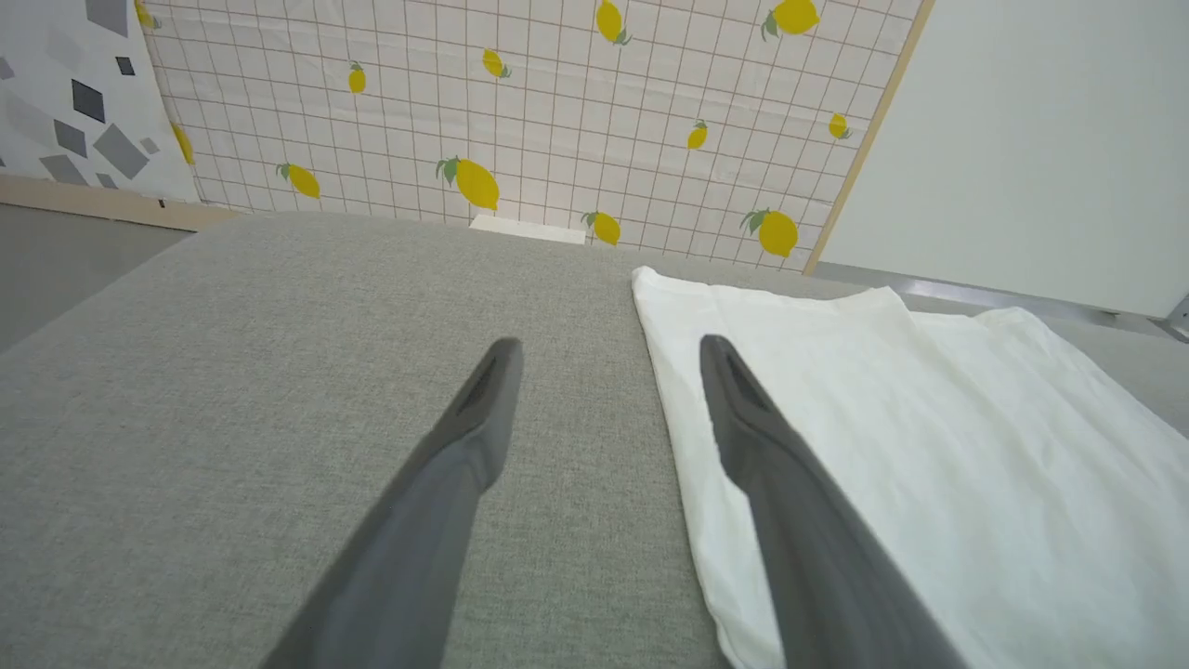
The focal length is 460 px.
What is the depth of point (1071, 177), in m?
0.953
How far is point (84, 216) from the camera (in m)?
0.974
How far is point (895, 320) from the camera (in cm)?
33.8
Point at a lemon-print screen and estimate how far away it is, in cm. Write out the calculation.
Pixel: (520, 93)
Edges: (188, 136), (868, 136)
Span in pixels = 868 - 188 = 680 px
Real span ≈ 126.7 cm
Depth = focal length · real span / span in pixels = 460 · 126.7 / 680 = 85.7 cm
